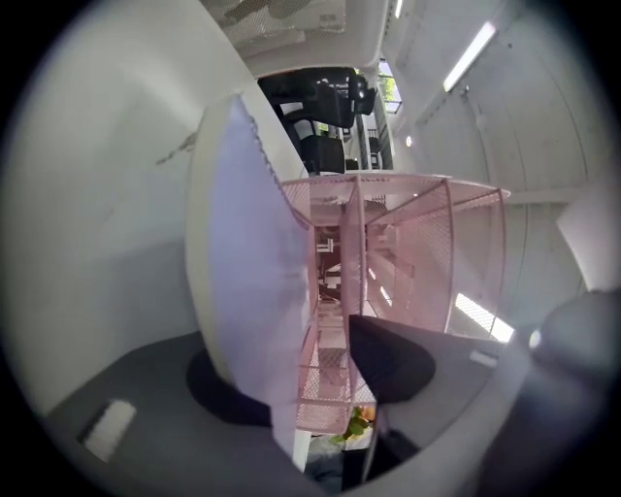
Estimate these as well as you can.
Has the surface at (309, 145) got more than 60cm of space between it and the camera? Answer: yes
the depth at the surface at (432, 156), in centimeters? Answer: Maybe 216.9cm.
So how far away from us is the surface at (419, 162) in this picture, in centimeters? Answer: That's 244.9cm.
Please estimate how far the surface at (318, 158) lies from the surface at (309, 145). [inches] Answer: 8.2in or so.
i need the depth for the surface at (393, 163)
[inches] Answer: Around 79.8in.
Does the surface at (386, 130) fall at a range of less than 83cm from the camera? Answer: no
